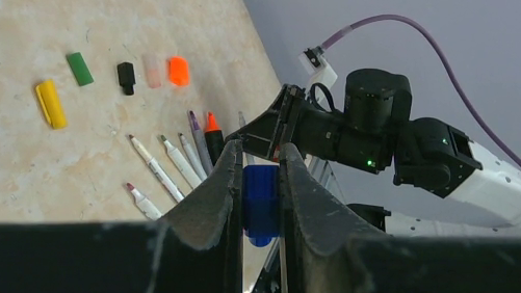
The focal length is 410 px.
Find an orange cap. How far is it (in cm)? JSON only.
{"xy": [179, 73], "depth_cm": 50.6}
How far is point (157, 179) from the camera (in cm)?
42.8
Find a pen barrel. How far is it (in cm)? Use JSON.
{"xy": [213, 136], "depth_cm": 52.2}
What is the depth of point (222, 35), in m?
0.659
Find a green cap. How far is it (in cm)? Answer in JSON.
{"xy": [80, 69], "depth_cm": 37.4}
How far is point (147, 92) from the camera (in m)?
0.456
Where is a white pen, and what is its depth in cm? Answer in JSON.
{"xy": [149, 159], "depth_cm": 41.9}
